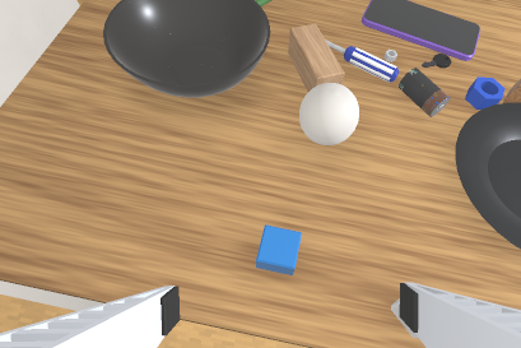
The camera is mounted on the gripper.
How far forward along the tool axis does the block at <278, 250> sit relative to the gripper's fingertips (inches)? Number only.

4.1

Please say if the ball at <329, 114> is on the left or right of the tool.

right

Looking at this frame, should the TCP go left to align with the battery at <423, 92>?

No

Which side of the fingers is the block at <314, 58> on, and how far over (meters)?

right 0.026

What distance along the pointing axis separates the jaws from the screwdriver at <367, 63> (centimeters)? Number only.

22.5

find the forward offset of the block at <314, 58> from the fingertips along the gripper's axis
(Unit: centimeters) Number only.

19.3

